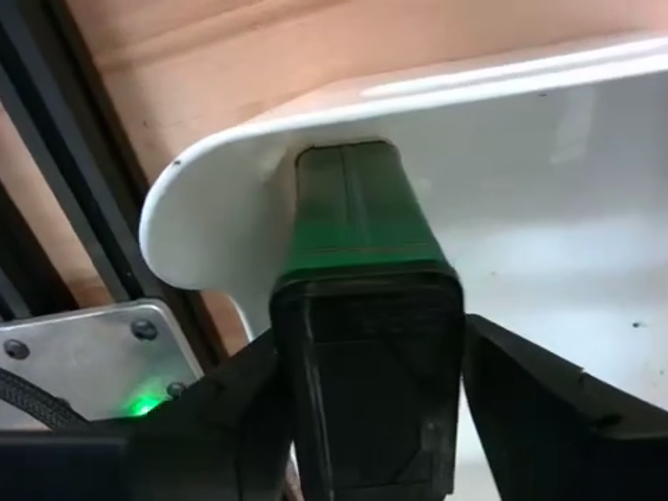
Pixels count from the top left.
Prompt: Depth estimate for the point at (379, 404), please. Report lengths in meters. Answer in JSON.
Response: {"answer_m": 0.08}

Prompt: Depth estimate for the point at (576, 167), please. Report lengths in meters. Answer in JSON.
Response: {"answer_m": 0.14}

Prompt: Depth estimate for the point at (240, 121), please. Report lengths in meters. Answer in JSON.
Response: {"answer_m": 0.14}

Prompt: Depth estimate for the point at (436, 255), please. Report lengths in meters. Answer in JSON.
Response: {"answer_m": 0.07}

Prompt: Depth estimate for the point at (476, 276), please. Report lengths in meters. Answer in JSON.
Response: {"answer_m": 0.16}

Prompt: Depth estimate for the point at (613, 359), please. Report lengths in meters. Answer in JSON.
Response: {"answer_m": 0.17}

